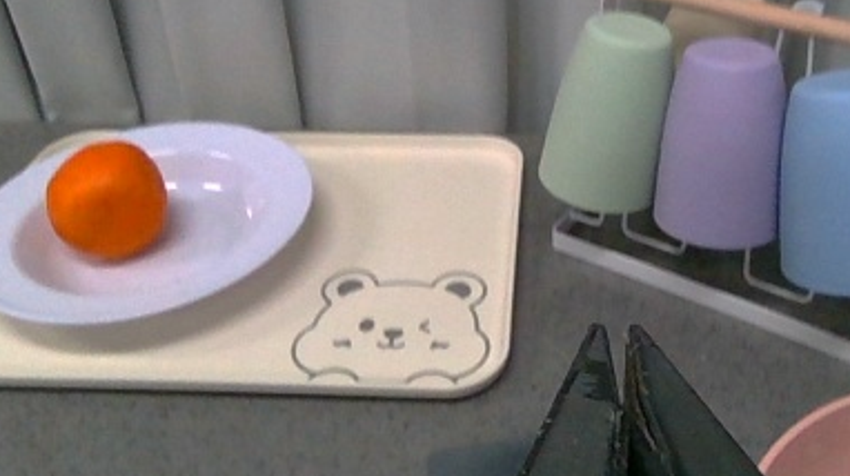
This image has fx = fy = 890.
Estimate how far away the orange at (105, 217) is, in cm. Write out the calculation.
Real size: about 7.8 cm
Endpoints: (105, 141), (105, 259)
Size in the image = 259 - 141 = 118 px
Distance = focal length * real size / size in the image = 890 * 7.8 / 118 = 58.8 cm
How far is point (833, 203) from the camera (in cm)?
45.9
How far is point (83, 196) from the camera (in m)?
0.561
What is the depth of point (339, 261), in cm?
60.1
